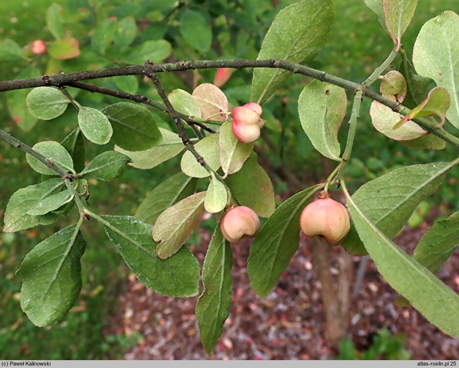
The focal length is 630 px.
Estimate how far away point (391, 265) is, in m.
0.17
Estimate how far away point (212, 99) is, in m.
0.20
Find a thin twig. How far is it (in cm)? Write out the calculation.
Position in the image: (181, 127)
Opposite edges: (149, 75), (227, 188)
Size in the image = √((227 - 149)² + (188 - 75)²) = 137 px
Physical size ≈ 4.1 cm
Depth = focal length × physical size / size in the image = 630 × 4.1 / 137 = 18.9 cm
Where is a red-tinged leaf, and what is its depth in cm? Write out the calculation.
Position in the image: (430, 107)
Opposite edges: (392, 128), (449, 96)
Size in the image = √((449 - 392)² + (128 - 96)²) = 65 px
Physical size ≈ 1.6 cm
Depth = focal length × physical size / size in the image = 630 × 1.6 / 65 = 15.5 cm
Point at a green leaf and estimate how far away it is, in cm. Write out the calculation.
Position in the image: (214, 291)
Opposite edges: (208, 355), (219, 225)
Size in the image = √((219 - 208)² + (355 - 225)²) = 130 px
Physical size ≈ 4.0 cm
Depth = focal length × physical size / size in the image = 630 × 4.0 / 130 = 19.4 cm
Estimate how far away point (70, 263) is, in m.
0.19
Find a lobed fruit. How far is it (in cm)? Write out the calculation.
Position in the image: (325, 219)
Opposite edges: (303, 209), (349, 230)
Size in the image = √((349 - 303)² + (230 - 209)²) = 51 px
Physical size ≈ 1.4 cm
Depth = focal length × physical size / size in the image = 630 × 1.4 / 51 = 17.3 cm
